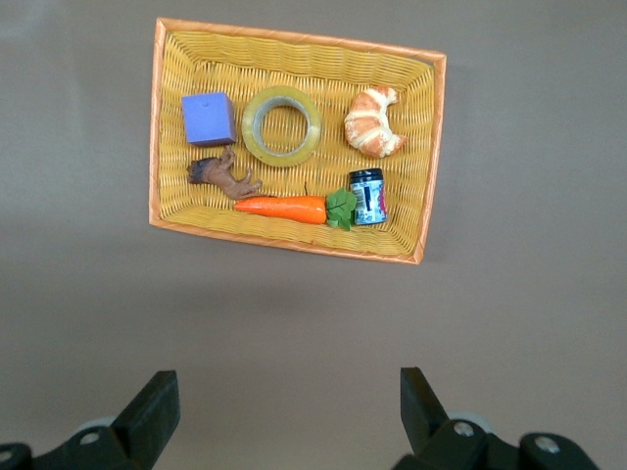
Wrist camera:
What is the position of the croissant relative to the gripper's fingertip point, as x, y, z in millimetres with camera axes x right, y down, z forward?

(82, -213, 366)

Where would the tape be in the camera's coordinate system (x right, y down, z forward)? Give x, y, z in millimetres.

(-60, -195, 531)

